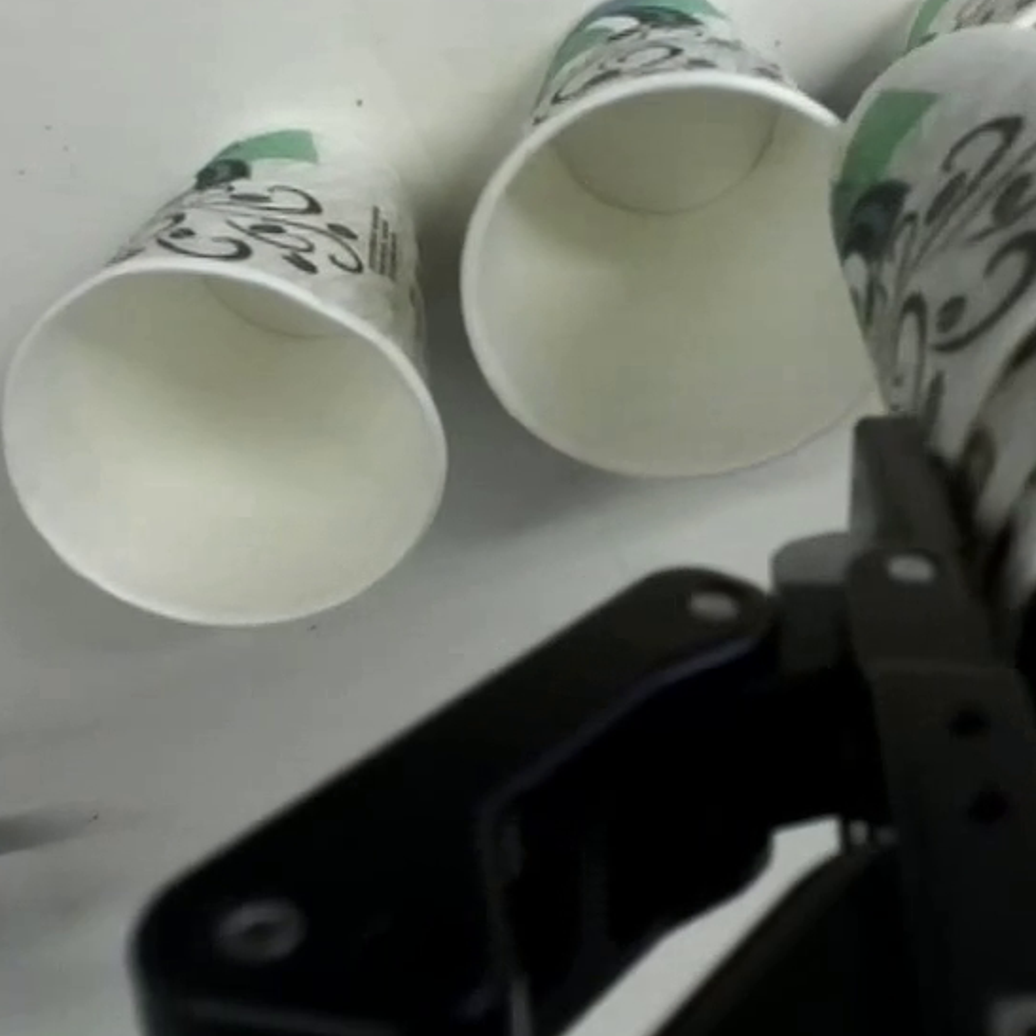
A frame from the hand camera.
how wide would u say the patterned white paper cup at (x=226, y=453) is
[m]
0.082
